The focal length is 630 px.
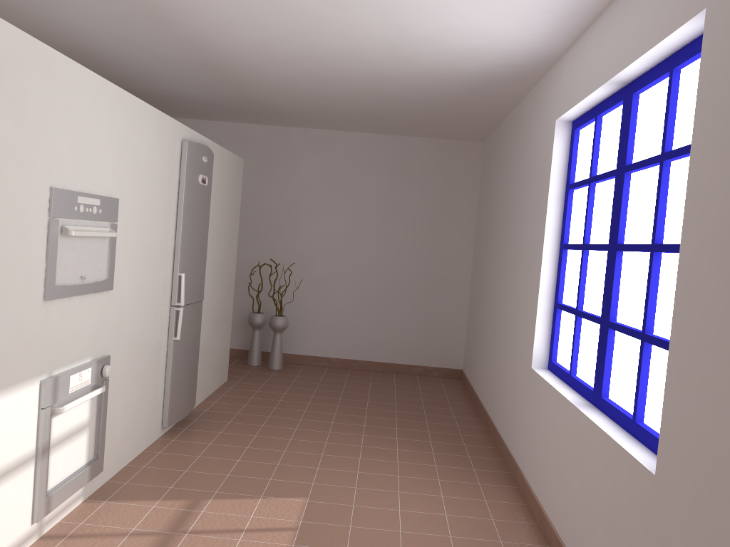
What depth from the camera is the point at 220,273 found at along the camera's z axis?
5.19 meters

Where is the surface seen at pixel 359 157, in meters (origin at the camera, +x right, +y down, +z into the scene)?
(-0.06, -1.22, 6.64)

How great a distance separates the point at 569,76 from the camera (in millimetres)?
3398

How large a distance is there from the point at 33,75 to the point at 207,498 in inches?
82.7

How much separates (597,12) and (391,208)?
12.7 ft

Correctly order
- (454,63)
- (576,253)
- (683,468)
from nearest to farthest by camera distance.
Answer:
(683,468)
(576,253)
(454,63)

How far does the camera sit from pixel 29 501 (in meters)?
2.56

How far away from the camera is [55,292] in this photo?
2.60 m

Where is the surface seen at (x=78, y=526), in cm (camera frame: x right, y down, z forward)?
(-126, 112, 279)

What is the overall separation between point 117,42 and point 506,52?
2.45m

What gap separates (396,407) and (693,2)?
12.9 feet

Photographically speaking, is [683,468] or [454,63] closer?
[683,468]

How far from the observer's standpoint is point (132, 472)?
3.44 metres

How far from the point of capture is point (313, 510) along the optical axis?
3.16 meters

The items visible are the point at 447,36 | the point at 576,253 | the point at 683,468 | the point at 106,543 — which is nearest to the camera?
the point at 683,468

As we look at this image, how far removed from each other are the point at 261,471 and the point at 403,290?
3373 mm

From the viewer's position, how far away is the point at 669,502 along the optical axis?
1.85 meters

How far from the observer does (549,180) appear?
3639 mm

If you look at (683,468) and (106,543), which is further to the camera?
(106,543)

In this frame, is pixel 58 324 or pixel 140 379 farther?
pixel 140 379

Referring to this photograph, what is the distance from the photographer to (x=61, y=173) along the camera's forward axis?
102 inches

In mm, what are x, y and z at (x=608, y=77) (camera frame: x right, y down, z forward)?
(1057, -849, 2744)

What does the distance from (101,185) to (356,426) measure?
101 inches
